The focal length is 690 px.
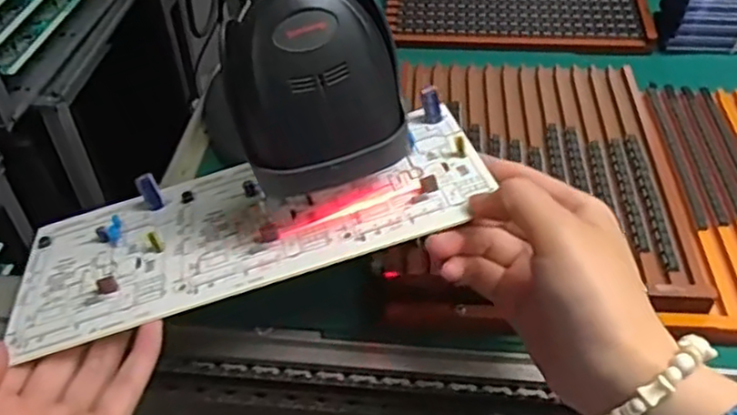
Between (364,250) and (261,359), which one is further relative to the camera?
(261,359)

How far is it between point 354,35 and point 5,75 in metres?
0.49

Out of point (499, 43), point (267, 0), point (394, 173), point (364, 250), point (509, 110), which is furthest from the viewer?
point (499, 43)

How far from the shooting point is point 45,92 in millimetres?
714

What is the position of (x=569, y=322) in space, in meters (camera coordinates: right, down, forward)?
(0.083, 0.047, 0.284)

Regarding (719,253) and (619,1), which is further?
(619,1)

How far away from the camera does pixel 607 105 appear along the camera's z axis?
1.688 ft

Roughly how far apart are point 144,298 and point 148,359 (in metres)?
0.03

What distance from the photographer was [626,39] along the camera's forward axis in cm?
60.7

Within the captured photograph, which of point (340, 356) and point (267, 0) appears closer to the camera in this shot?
point (267, 0)

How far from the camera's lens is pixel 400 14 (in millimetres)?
653

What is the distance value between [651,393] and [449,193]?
13.4 cm

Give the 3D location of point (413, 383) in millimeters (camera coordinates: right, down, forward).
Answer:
(26, 102, 400)

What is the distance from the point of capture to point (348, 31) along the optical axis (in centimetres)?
29.2

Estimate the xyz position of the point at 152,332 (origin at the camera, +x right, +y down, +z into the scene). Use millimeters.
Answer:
(-103, 60, 330)

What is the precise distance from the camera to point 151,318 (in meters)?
0.33

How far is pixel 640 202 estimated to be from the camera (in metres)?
0.44

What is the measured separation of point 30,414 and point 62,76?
52.1 centimetres

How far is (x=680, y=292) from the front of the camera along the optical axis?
1.244ft

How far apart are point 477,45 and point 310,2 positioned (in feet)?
1.14

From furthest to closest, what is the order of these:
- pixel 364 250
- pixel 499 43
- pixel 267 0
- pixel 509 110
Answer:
pixel 499 43
pixel 509 110
pixel 364 250
pixel 267 0

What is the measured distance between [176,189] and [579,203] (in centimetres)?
23.0

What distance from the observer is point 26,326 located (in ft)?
1.14
